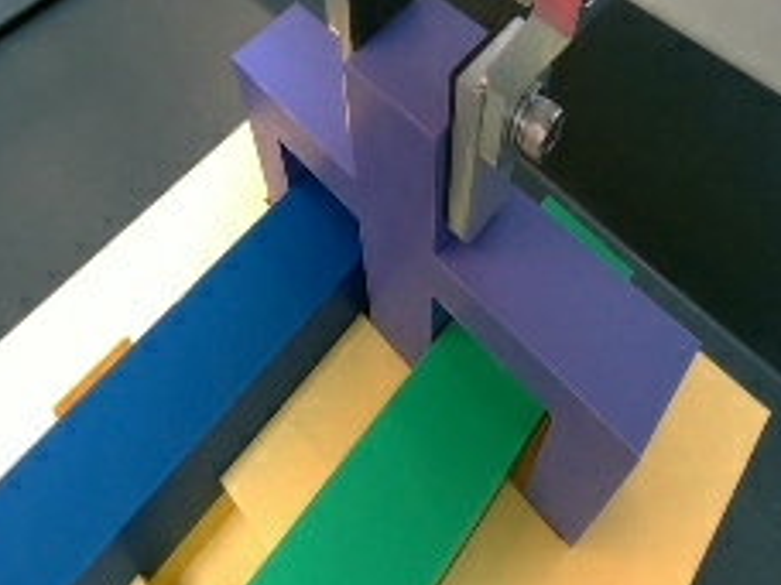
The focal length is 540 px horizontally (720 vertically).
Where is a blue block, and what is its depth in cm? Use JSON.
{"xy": [118, 484], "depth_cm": 16.0}
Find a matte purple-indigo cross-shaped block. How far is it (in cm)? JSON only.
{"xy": [604, 360], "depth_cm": 13.2}
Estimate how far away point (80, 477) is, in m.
0.16
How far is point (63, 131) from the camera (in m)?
0.33
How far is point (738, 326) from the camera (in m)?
0.26
